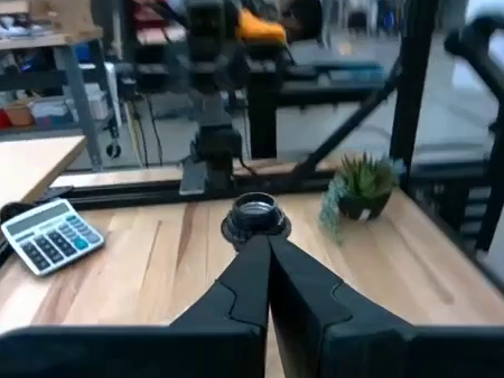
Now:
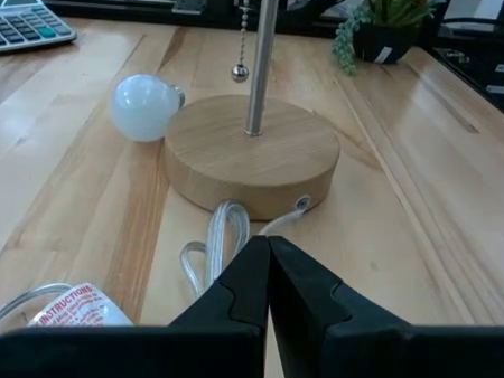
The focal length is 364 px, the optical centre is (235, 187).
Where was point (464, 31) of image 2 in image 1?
[431, 164]
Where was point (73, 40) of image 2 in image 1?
[102, 245]
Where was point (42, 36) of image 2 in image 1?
[77, 249]
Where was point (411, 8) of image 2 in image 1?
[379, 182]
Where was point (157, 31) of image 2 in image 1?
[170, 215]
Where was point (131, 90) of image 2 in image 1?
hidden
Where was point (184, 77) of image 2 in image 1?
[198, 276]
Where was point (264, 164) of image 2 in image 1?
out of view
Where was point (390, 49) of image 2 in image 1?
[369, 211]
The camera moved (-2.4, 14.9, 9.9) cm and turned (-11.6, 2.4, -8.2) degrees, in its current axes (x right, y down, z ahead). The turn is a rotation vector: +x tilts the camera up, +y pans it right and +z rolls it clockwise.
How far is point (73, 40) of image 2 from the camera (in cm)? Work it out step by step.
Match in image 1: (102, 245)
Lens distortion: small
Corrected for the turn = (102, 245) rotated by (11.6, -2.4, 8.2) degrees = (84, 151)
Disparity in y = 151 - 40 = 111 px
Pixels from centre = 151 - 187 = -36 px
Depth = (focal length * move down - pixels from centre * move ahead) / disparity = (364 * 14.9 - (-36) * 9.9) / 111 = (5423.6 - (-356.4)) / 111 = 5780 / 111 = 52.1 cm
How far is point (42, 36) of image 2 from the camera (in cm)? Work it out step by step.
Match in image 1: (77, 249)
Lens distortion: small
Corrected for the turn = (77, 249) rotated by (11.6, -2.4, 8.2) degrees = (58, 151)
Disparity in y = 151 - 36 = 115 px
Pixels from centre = 151 - 187 = -36 px
Depth = (focal length * move down - pixels from centre * move ahead) / disparity = (364 * 14.9 - (-36) * 9.9) / 115 = (5423.6 - (-356.4)) / 115 = 5780 / 115 = 50.3 cm
